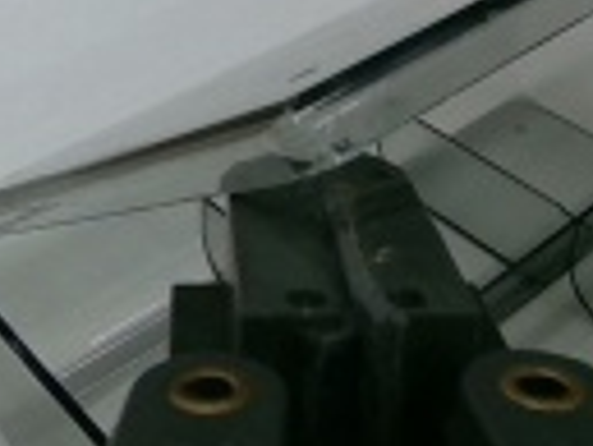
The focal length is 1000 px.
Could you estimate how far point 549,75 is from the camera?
311 millimetres

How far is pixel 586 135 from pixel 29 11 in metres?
0.184

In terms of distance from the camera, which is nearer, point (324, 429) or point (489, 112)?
point (324, 429)

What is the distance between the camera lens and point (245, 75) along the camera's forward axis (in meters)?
0.309

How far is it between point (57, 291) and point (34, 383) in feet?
0.239

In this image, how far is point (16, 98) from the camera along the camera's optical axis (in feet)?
0.966

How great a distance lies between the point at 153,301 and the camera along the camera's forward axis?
236mm

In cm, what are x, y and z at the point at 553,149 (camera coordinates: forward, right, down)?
(28.6, 7.2, -2.1)

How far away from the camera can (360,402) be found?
6.7 centimetres

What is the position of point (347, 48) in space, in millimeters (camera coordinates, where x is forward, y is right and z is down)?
(323, 16, -57)

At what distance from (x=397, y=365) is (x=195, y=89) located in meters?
0.247

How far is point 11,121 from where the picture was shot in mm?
287

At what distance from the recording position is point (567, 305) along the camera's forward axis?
239 mm

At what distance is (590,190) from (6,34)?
0.618ft

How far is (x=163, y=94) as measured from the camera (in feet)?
0.987

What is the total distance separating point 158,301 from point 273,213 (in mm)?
160

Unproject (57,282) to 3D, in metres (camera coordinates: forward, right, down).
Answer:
(0.239, -0.058, 0.014)

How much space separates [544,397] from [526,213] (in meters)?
0.184

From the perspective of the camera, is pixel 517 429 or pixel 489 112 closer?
pixel 517 429

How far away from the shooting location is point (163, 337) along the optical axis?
0.227m

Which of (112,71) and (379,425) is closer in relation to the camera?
(379,425)
